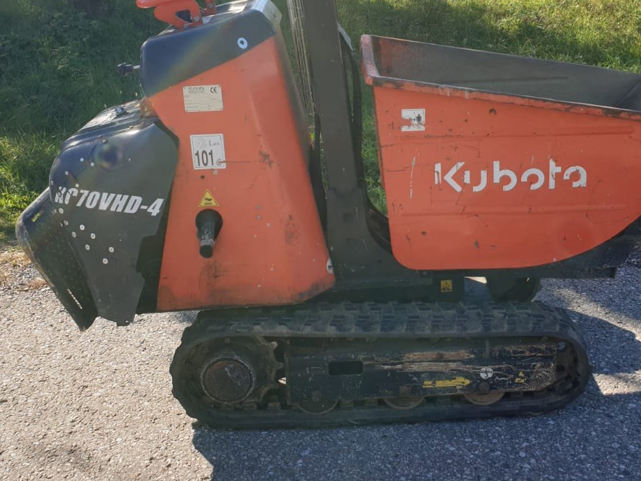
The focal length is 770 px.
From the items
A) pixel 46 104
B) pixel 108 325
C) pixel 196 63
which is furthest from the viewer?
pixel 46 104

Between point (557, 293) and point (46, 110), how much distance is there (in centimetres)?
531

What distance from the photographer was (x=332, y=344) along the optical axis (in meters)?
3.35

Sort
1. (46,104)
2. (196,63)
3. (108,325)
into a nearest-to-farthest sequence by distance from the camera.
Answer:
(196,63) < (108,325) < (46,104)

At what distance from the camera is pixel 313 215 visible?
3.40 m

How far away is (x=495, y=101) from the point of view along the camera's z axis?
3020 mm

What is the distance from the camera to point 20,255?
5314 mm

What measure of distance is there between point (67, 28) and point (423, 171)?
716 centimetres

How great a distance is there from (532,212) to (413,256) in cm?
55

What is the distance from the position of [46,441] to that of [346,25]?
255 inches

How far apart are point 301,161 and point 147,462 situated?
1414 mm

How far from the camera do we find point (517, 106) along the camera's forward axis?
9.93ft

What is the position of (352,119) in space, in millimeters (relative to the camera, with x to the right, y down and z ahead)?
(156, -587, 3665)

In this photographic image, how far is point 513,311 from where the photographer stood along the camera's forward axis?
11.2ft

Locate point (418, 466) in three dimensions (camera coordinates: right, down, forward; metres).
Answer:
(0.40, 0.90, 3.15)

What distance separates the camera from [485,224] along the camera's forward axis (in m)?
3.28

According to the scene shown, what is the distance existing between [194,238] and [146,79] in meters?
0.69

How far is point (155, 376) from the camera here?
3.88 meters

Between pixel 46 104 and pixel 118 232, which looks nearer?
pixel 118 232

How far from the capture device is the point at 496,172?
10.4 ft

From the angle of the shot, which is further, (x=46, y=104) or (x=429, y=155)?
(x=46, y=104)

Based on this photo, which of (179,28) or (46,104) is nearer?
(179,28)

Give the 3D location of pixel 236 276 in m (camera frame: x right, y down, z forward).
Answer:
(-0.36, 0.15, 3.35)
